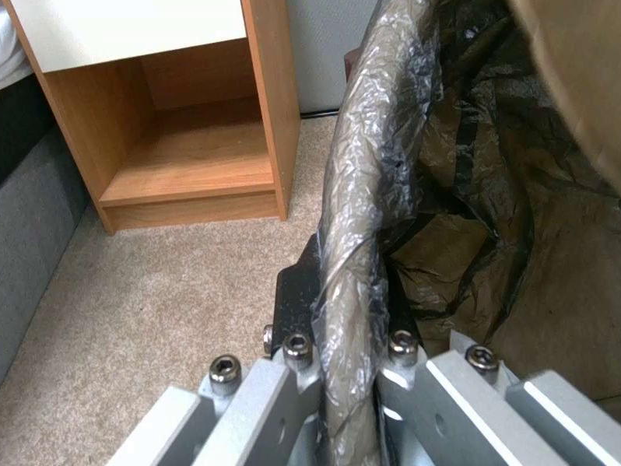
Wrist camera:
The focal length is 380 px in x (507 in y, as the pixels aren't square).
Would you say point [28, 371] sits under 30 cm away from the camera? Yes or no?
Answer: no
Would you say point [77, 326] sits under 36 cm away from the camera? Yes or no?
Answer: no
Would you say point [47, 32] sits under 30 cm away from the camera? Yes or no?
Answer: no
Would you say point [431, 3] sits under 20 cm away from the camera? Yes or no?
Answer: yes
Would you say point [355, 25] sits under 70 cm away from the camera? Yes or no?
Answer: no
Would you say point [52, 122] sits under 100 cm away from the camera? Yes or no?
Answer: yes
